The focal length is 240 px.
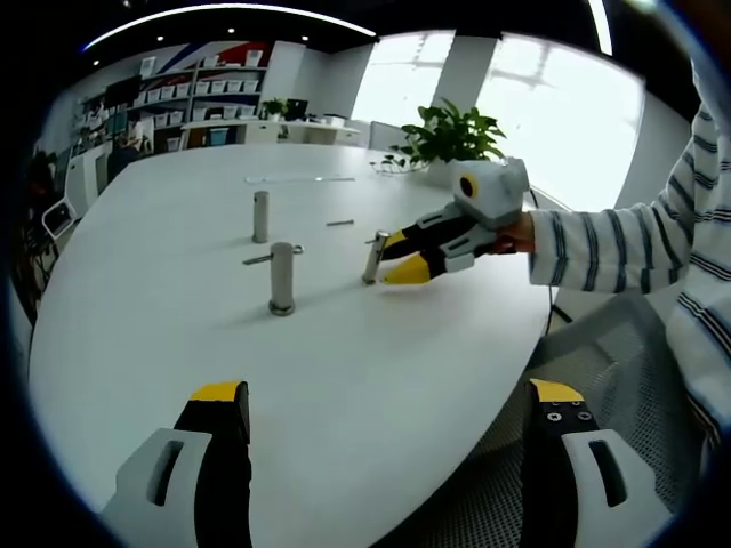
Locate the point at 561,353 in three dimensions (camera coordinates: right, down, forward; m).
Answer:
(0.239, 0.100, 0.243)

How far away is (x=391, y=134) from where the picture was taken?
5.076 feet

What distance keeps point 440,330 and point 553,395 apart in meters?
0.17

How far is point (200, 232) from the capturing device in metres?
0.27

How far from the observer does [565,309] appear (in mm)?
1839

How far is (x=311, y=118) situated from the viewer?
10.096ft

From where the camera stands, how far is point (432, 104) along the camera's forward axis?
242.8 cm

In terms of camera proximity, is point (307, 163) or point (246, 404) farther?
point (307, 163)

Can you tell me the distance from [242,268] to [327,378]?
15.9 cm

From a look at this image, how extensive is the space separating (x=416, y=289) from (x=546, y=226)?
0.610ft

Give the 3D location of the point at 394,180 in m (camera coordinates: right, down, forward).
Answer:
(0.043, -0.313, 0.734)

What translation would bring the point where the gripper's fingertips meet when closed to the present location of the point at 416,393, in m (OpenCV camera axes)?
(0.025, 0.036, 0.065)

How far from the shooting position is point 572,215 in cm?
23.0

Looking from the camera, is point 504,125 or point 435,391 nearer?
point 435,391

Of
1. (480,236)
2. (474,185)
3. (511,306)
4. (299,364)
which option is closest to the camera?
(299,364)

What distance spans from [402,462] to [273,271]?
0.18m

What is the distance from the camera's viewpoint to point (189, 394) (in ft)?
0.39

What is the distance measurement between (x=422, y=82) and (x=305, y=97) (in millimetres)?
3128

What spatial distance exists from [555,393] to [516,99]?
2.84 m

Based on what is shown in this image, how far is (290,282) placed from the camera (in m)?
0.20

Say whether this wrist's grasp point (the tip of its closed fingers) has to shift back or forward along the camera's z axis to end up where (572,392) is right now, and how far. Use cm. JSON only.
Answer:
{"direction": "back", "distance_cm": 3.9}

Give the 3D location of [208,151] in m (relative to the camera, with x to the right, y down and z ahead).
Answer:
(-0.657, -0.483, 0.646)

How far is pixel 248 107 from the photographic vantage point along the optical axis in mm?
3453

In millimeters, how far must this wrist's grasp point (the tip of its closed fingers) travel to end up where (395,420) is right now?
64

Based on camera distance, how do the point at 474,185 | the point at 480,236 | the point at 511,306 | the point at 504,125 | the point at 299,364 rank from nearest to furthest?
the point at 299,364
the point at 474,185
the point at 480,236
the point at 511,306
the point at 504,125

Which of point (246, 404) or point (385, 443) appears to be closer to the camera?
point (246, 404)

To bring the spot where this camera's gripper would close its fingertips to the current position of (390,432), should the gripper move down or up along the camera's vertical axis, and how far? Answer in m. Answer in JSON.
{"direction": "down", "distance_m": 0.053}
